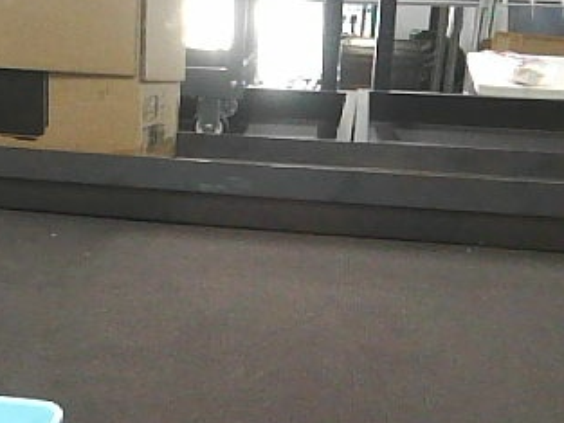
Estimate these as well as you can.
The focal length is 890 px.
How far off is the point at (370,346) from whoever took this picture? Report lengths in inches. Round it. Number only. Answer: 29
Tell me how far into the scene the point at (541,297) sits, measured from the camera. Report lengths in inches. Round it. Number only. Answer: 34
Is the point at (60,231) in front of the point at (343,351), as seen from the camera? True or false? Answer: false
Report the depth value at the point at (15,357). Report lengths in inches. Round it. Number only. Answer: 27
